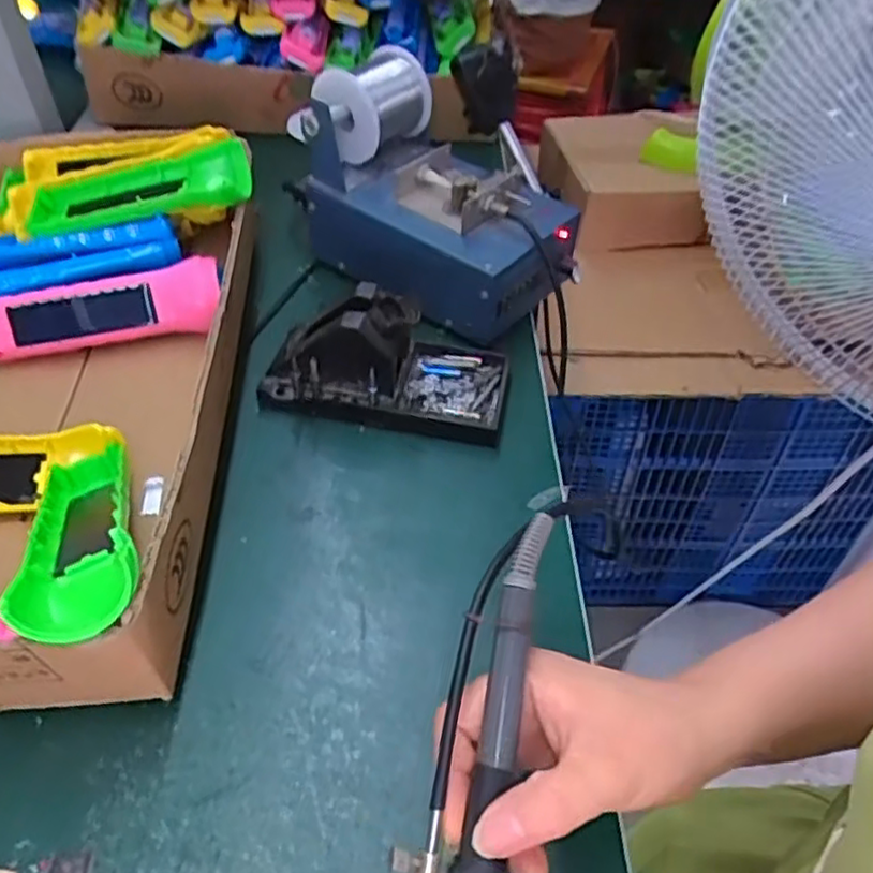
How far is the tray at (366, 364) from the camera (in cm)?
47.8
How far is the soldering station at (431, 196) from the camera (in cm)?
55.0
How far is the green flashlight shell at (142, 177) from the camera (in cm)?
50.5
